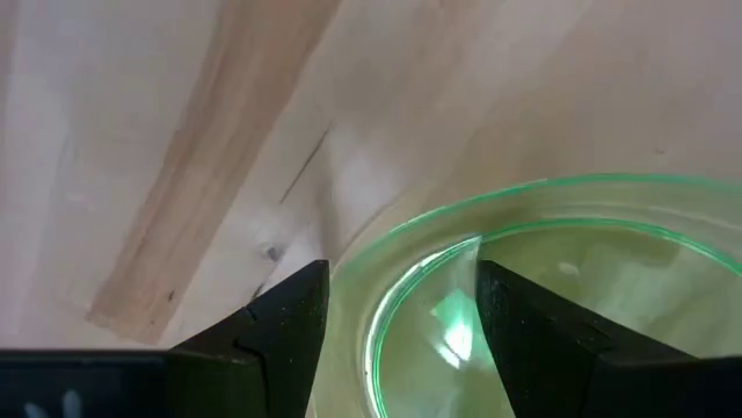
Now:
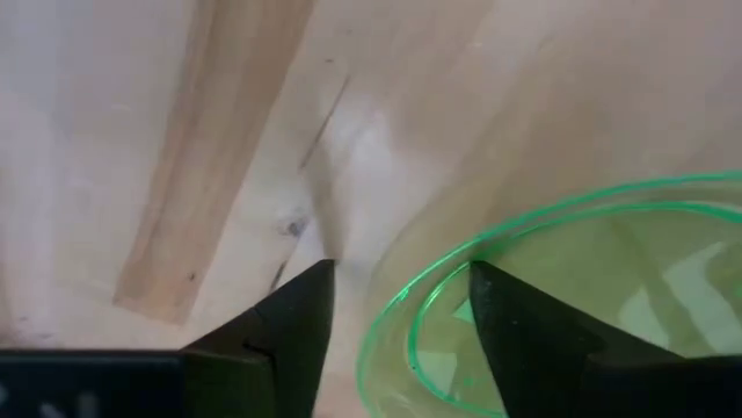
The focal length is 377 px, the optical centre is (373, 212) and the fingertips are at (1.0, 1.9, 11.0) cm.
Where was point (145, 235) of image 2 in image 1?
[131, 250]
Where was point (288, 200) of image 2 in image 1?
[270, 226]
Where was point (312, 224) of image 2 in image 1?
[291, 249]
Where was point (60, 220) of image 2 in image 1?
[49, 232]
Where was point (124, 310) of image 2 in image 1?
[96, 327]
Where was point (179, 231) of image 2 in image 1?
[165, 248]
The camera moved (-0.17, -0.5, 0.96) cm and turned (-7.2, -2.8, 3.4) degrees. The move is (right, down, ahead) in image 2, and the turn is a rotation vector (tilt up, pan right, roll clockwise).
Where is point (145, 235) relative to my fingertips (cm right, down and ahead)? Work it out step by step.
Match in image 1: (131, 250)
Lens distortion: small
Without the rotation = (131, 250) rotated by (7.2, 2.8, -3.4) degrees = (159, 215)
Shift in y = 215 - 235 = -20 px
Pixels from centre = 215 - 212 = 3 px
Depth = (focal length * move down - pixels from centre * move ahead) / shift = (377 * (-0.5) - 3 * 0.96) / (-20) = (-188.5 - 2.88) / (-20) = -191.38 / (-20) = 9.6 cm
Right of the camera = (x - centre x) * depth / focal length = (145 - 373) * 9.6 / 377 = -5.8 cm
Down from the camera = (y - centre y) * depth / focal length = (235 - 212) * 9.6 / 377 = 0.6 cm
Offset = (right, down, depth) - fingertips = (-5.8, 0.6, 9.6) - (1.0, 1.9, 11.0) = (-6.8, -1.3, -1.4) cm
Would closing now pinch that exact spot? no
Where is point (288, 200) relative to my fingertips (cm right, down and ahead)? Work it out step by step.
Match in image 1: (270, 226)
Lens distortion: small
Without the rotation = (270, 226) rotated by (7.2, 2.8, -3.4) degrees = (289, 184)
Shift in y = 184 - 200 = -16 px
Pixels from centre = 184 - 212 = -28 px
Depth = (focal length * move down - pixels from centre * move ahead) / shift = (377 * (-0.5) - (-28) * 0.96) / (-16) = (-188.5 - (-26.88)) / (-16) = -161.62 / (-16) = 10.1 cm
Right of the camera = (x - centre x) * depth / focal length = (288 - 373) * 10.1 / 377 = -2.3 cm
Down from the camera = (y - centre y) * depth / focal length = (200 - 212) * 10.1 / 377 = -0.3 cm
Offset = (right, down, depth) - fingertips = (-2.3, -0.3, 10.1) - (1.0, 1.9, 11.0) = (-3.3, -2.2, -0.9) cm
Would closing now pinch that exact spot? no
